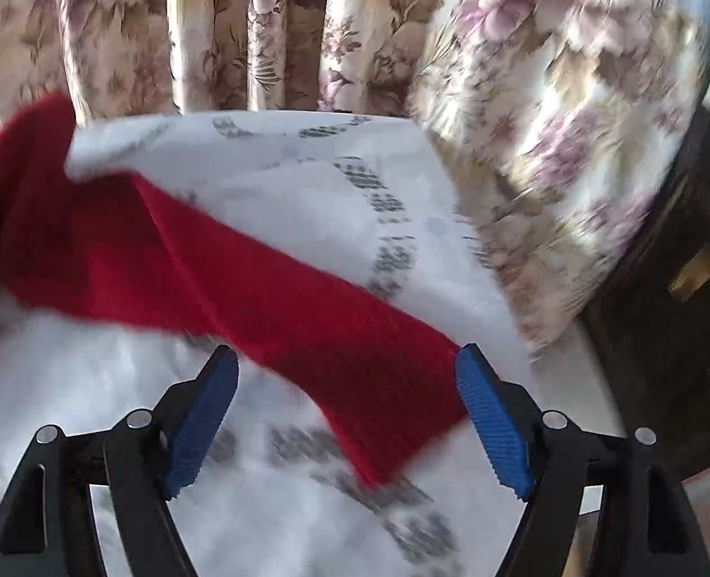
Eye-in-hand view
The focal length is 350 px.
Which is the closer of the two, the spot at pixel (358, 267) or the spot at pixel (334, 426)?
The spot at pixel (334, 426)

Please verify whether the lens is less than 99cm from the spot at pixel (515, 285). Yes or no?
Yes

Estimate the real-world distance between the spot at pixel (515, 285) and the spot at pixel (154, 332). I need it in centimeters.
Approximately 48.7cm

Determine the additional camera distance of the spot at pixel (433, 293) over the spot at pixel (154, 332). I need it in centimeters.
Approximately 3.9cm

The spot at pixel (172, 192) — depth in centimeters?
Approximately 21.8cm

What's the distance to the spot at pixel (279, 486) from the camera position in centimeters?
Approximately 12.0cm

